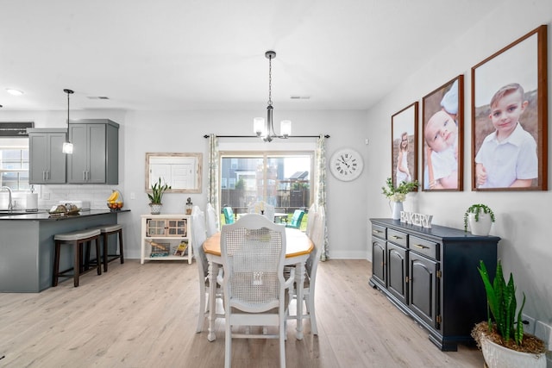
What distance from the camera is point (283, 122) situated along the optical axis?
3045 millimetres

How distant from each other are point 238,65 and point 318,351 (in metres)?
3.06

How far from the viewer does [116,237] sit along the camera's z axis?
5141 mm

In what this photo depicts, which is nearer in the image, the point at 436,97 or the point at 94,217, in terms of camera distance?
the point at 436,97

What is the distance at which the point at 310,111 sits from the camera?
5.19m

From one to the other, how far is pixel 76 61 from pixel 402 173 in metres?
4.28

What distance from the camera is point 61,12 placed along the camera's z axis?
235 cm

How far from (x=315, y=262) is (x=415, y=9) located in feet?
7.43

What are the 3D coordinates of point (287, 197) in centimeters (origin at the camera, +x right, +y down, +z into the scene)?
(22, 26, 530)

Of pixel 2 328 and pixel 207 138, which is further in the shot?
pixel 207 138

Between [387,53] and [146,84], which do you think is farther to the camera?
[146,84]

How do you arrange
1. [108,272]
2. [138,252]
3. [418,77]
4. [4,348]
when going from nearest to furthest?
[4,348], [418,77], [108,272], [138,252]

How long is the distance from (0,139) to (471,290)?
7555mm

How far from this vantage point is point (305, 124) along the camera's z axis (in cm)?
518

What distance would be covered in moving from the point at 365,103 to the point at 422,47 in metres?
1.89

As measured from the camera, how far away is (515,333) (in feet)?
5.58

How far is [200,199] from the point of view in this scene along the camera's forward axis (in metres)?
5.16

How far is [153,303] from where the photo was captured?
3068 mm

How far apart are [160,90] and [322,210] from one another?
3.12 metres

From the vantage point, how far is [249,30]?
259cm

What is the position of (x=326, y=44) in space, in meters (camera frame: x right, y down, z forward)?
(0.52, -1.43, 2.84)

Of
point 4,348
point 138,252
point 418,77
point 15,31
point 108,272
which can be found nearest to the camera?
point 4,348

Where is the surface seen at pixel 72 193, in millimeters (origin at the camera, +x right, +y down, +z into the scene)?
(-3769, 176, 5156)
